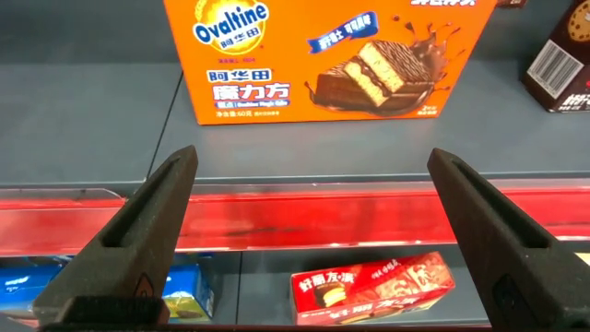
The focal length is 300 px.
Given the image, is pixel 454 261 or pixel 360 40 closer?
pixel 360 40

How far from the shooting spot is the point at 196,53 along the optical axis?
179 millimetres

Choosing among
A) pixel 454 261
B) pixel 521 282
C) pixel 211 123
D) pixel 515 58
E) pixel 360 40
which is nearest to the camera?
pixel 521 282

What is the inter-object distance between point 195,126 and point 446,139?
184 mm

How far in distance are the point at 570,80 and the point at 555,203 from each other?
93mm

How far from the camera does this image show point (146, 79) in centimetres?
25.6

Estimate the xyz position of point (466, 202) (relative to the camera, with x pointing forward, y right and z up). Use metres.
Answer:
(0.097, 0.056, -0.012)

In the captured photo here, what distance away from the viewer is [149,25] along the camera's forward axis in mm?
308

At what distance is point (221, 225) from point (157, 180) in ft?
0.344

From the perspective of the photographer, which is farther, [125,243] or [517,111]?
[517,111]

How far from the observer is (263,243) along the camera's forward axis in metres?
0.203

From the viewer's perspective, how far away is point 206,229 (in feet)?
0.646

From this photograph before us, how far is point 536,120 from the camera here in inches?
9.12

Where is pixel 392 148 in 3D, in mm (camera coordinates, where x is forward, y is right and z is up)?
(212, 69, 11)

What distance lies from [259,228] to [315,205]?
0.132 ft

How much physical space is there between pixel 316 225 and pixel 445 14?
14.7 cm

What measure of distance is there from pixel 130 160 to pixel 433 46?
21.1cm

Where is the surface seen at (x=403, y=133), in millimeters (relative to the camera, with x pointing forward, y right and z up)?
(222, 81, 23)

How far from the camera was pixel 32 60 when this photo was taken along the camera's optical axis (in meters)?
0.271

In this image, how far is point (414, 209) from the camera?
0.640ft

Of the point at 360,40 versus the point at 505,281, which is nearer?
the point at 505,281

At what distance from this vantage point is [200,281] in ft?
1.501

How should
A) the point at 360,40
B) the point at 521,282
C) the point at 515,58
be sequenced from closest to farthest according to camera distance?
1. the point at 521,282
2. the point at 360,40
3. the point at 515,58
